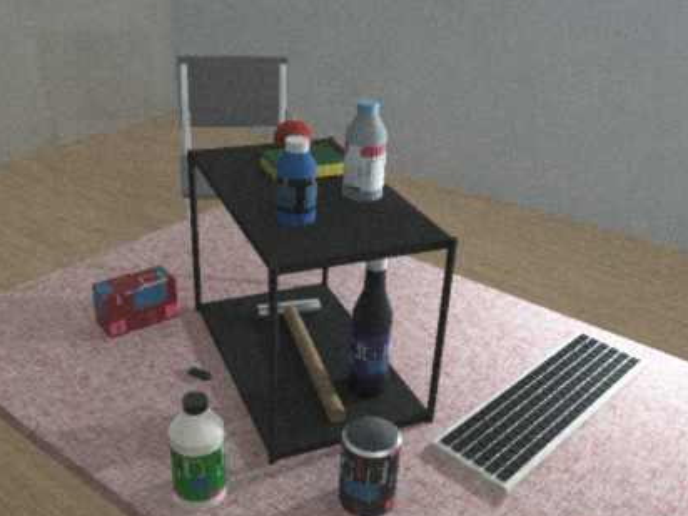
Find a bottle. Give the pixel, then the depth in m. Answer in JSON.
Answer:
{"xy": [296, 182], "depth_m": 0.957}

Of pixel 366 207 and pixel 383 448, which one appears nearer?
pixel 383 448

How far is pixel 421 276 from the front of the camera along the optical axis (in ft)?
4.97

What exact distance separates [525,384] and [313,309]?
38.9 centimetres

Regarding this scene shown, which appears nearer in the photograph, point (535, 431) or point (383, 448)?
point (383, 448)

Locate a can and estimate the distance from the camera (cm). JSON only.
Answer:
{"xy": [369, 466], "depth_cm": 89.4}

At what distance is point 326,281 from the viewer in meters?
1.44

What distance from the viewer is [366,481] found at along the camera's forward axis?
35.64 inches

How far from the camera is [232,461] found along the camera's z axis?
1.02 metres

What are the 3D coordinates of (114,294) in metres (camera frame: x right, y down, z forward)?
(-0.380, 0.061, 1.241)

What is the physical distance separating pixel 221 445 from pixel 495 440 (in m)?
0.39

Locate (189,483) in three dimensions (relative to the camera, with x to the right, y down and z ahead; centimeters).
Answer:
(-19.0, 27.7, 91.7)

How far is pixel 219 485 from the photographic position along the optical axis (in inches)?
37.00

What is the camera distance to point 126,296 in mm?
1250

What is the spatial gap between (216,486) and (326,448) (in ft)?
0.59

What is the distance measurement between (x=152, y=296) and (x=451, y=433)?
56.1 centimetres

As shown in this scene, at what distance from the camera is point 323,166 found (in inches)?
44.74

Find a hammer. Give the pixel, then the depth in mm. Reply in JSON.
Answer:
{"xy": [308, 351], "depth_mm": 1193}

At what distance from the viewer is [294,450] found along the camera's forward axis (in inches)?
40.50
